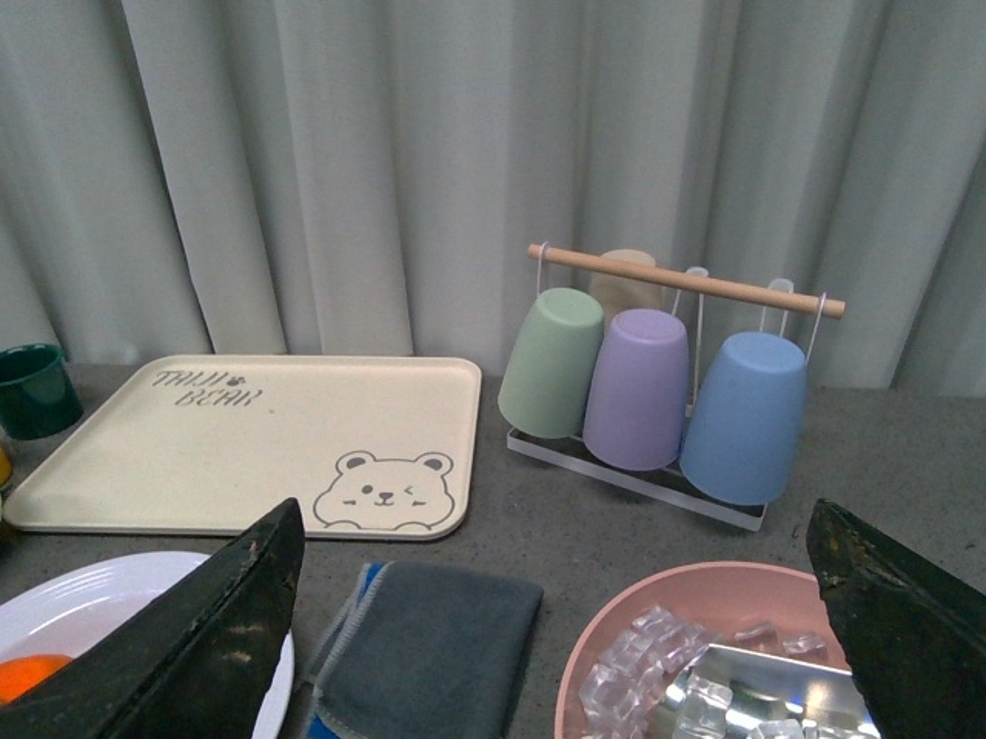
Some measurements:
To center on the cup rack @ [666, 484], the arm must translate right.
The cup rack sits 51 centimetres from the camera.
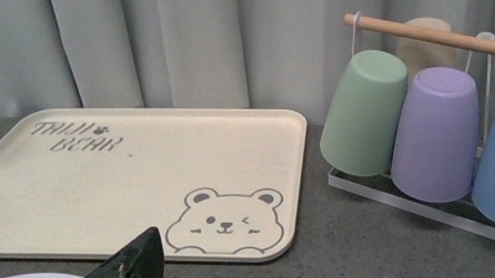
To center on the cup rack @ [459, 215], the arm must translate right.
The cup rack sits 51 centimetres from the camera.
